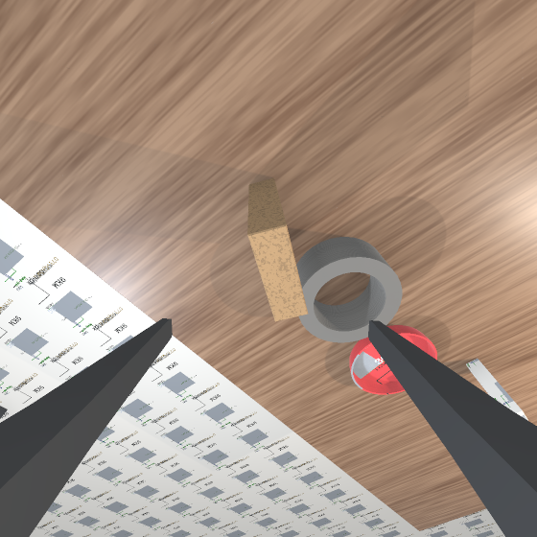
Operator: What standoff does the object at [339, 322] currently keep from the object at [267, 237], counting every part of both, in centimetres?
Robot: Around 2.1 cm
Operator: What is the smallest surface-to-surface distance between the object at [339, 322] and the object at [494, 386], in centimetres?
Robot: Around 19.9 cm
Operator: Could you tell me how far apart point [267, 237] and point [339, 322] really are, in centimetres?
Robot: Around 19.6 cm
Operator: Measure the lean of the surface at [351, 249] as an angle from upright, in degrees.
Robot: Around 0 deg
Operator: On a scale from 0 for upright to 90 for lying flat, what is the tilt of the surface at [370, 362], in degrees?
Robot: Around 90 deg
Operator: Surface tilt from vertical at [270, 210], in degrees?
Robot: Around 0 deg
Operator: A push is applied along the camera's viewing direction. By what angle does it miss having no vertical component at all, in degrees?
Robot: Around 60 deg
